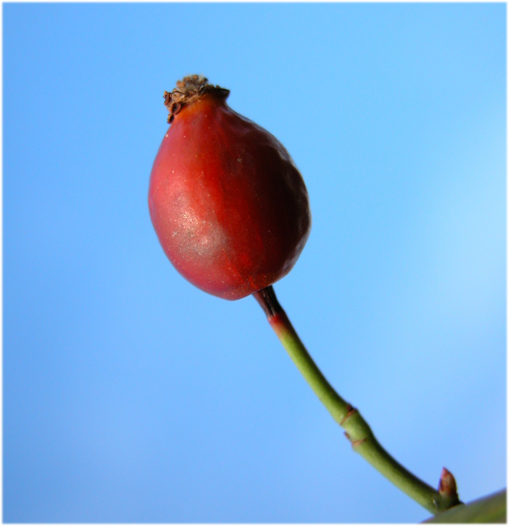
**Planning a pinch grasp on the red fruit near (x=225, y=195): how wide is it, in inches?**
approx. 0.5 in

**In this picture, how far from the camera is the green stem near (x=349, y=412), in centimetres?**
approx. 7.3 cm

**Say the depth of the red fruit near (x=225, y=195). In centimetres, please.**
approx. 7.0 cm

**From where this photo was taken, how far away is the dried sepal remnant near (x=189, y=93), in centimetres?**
approx. 7.6 cm

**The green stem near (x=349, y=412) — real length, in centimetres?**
approx. 2.5 cm

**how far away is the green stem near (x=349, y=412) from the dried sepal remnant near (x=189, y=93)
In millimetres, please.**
approx. 33 mm

